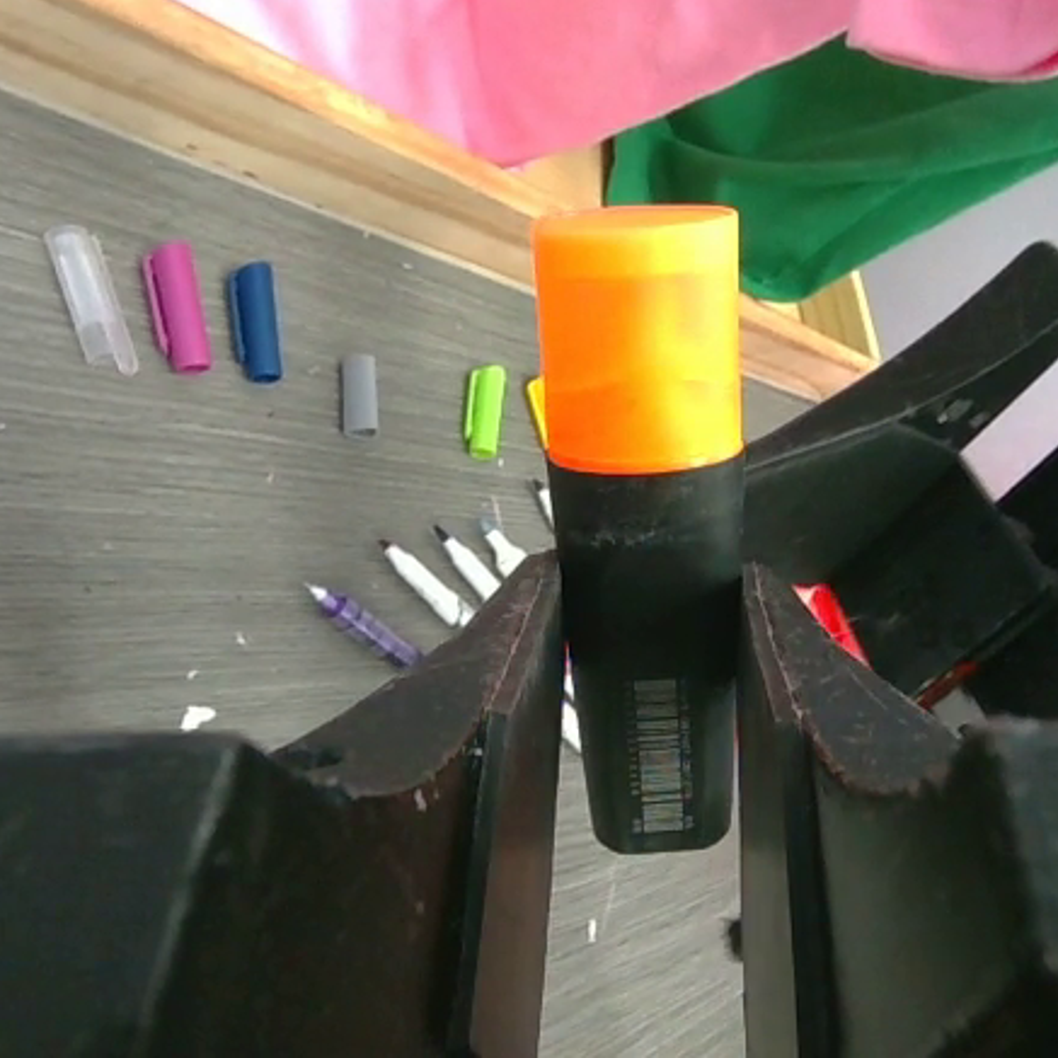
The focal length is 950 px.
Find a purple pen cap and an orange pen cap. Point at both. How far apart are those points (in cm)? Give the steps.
Purple pen cap: pixel (168, 272), depth ≈ 29.6 cm
Orange pen cap: pixel (637, 282), depth ≈ 11.5 cm
Difference across the image ≈ 15.7 cm
Depth difference = 29.6 − 11.5 = 18.1 cm
Distance = √(difference across the image² + depth difference²) = √(15.7² + 18.1²) = 24.0 cm
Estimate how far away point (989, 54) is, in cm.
23.6
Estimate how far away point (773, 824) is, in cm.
8.3
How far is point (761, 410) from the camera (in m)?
0.63
